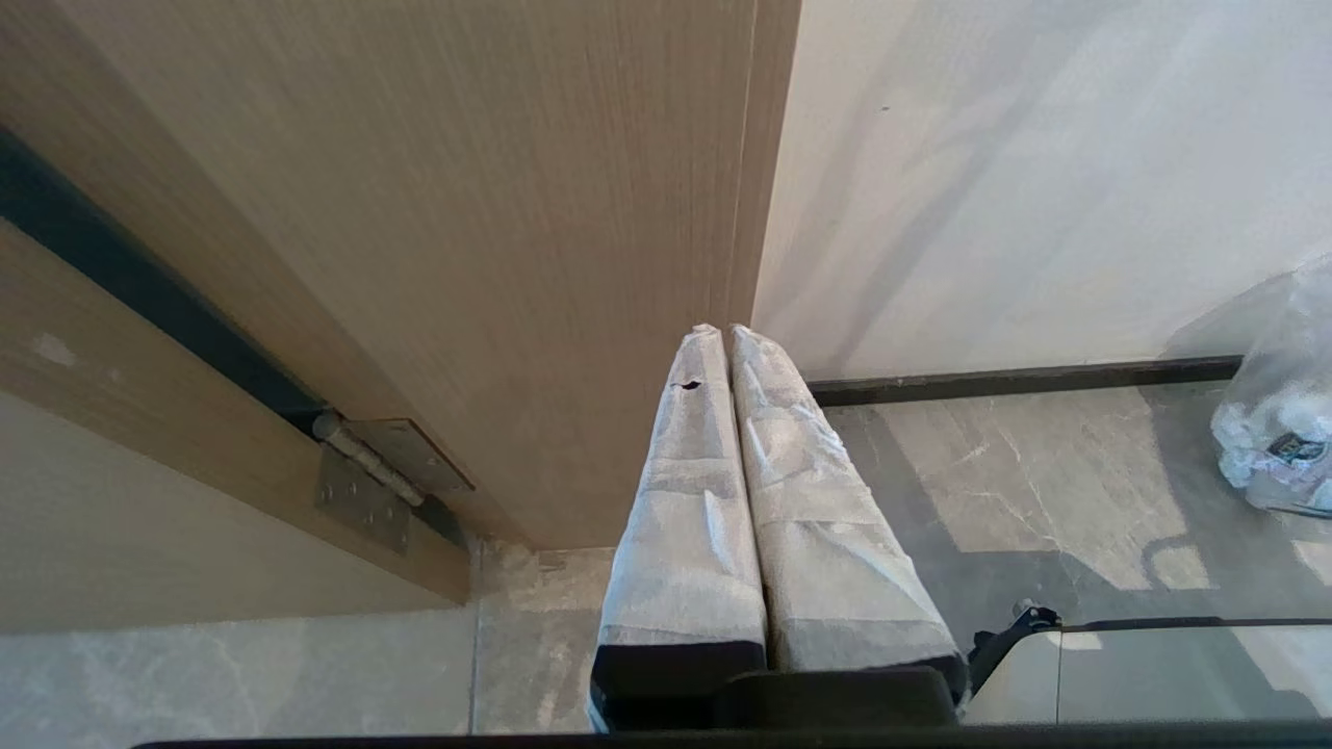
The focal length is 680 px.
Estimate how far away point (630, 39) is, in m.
0.196
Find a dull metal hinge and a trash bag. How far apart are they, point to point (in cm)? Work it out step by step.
Dull metal hinge: pixel (354, 497), depth: about 47.9 cm
Trash bag: pixel (1274, 412), depth: about 69.9 cm
Offset across the image: about 85.0 cm
Depth offset = 69.9 - 47.9 = 22.0 cm
Total distance = sqrt(offset across the image^2 + depth offset^2) = sqrt(85.0^2 + 22.0^2) = 87.8 cm
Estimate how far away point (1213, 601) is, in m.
0.693
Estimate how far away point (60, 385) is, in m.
0.264
